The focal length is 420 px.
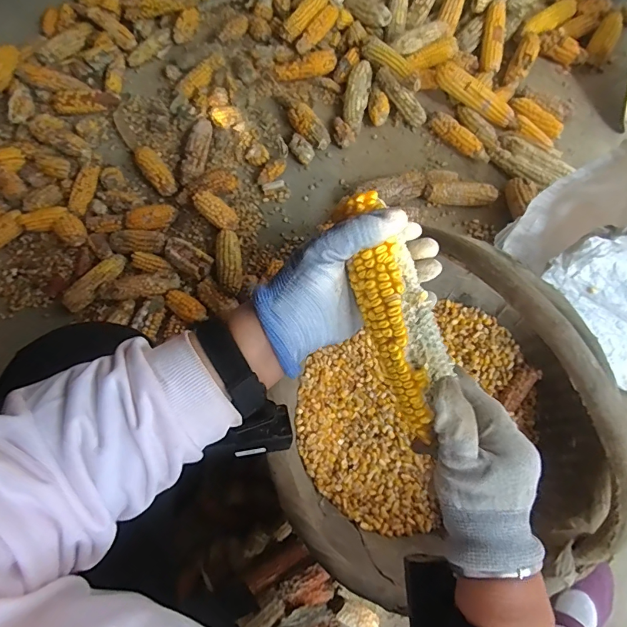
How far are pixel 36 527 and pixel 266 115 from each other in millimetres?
879

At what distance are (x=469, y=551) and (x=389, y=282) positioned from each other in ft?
0.59

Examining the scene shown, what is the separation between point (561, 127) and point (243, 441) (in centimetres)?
89.0

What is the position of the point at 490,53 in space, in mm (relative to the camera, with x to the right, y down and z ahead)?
(380, -559, 911)

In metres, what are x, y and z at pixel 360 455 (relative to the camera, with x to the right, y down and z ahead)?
(0.068, 0.204, 0.609)

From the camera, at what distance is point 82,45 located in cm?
102.8

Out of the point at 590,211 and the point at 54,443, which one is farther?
the point at 590,211

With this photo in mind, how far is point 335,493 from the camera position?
1.944 ft

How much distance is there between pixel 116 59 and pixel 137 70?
0.05 meters

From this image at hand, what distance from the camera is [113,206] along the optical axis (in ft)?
2.79

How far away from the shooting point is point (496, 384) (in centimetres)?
64.0

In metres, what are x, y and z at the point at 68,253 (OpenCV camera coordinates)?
(-0.484, -0.118, 0.838)

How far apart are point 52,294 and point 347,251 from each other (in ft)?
2.45

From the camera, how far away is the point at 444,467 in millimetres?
281

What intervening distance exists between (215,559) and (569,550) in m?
0.46

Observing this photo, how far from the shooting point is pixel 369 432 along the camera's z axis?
630 millimetres

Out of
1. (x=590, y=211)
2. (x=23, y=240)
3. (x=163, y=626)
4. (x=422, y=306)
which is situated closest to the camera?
(x=163, y=626)

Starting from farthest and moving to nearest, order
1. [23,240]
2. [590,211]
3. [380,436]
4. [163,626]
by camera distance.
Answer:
[23,240], [590,211], [380,436], [163,626]

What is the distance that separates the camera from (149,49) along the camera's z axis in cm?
102.1

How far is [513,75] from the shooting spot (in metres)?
0.91

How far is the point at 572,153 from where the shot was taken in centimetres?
86.9

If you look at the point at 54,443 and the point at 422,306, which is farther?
the point at 422,306

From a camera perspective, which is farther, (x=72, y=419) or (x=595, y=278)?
(x=595, y=278)
